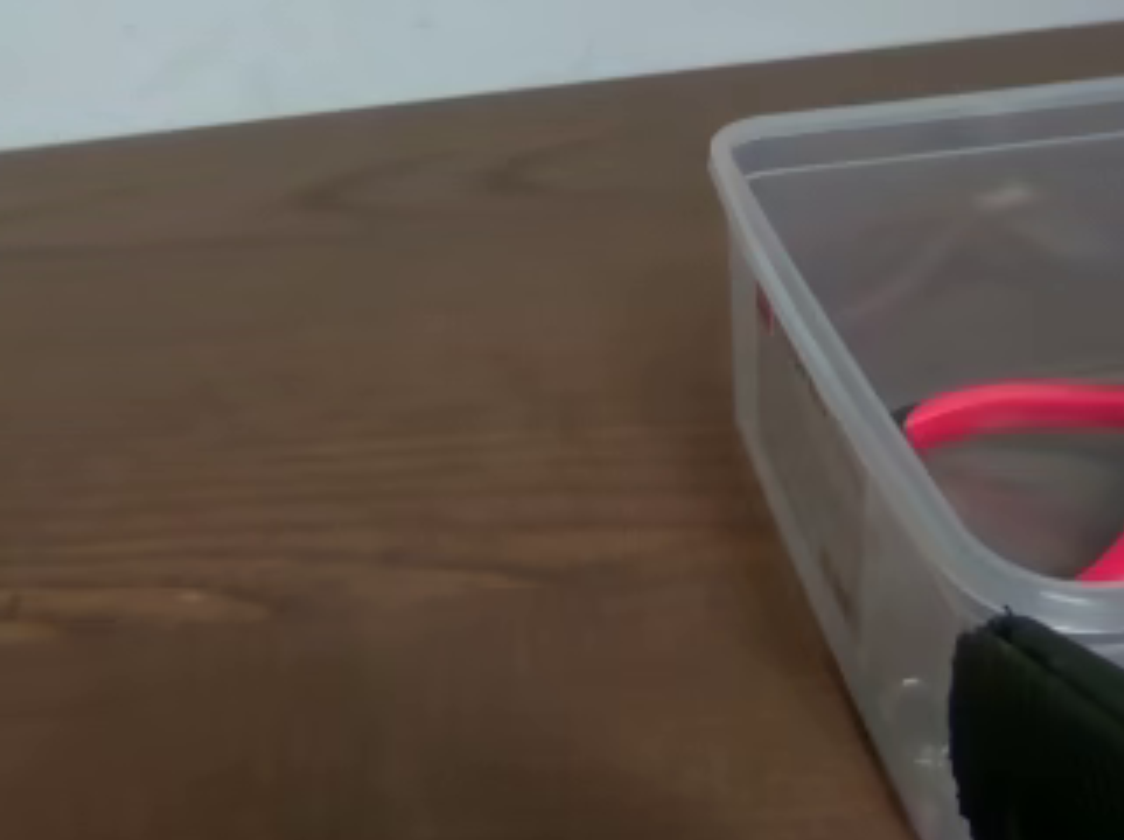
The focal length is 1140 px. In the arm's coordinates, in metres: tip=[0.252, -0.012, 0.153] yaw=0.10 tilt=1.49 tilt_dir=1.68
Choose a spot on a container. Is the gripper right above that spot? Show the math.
Container: at (1069, 229)
Where the gripper would land: below the image
Offset right in the image ~ 0.193 m
Offset up in the image ~ 0.235 m
Image right, in the arm's axes = (cos(yaw), sin(yaw)) = (cos(0.10), sin(0.10)) = (0.995, 0.100)
Image up, in the arm's axes = (-sin(yaw), cos(yaw)) = (-0.100, 0.995)
Move = offset right * image right + offset up * image up = 0.193 * (0.995, 0.100) + 0.235 * (-0.100, 0.995) = (0.169, 0.253) m
Target = tip + move = (0.252, -0.012) + (0.169, 0.253) = (0.421, 0.241) m
Length of the move = sqrt(0.169**2 + 0.253**2) = 0.304 m
Lined up (within 0.02 m)? 0.304 >= 0.02, so no
